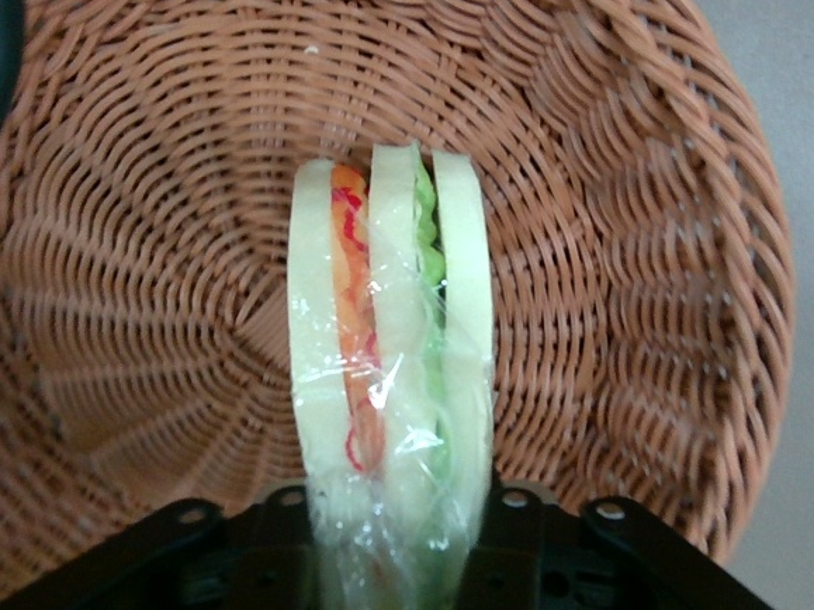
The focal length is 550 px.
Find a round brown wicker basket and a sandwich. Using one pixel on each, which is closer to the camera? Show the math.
Round brown wicker basket: at (198, 65), depth ≈ 17.2 cm
Sandwich: at (388, 266), depth ≈ 12.3 cm
Comparison: 12.3 < 17.2
Answer: sandwich
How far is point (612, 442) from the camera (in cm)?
18.1
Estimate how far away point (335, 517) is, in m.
0.110
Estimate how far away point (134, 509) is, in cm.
21.4
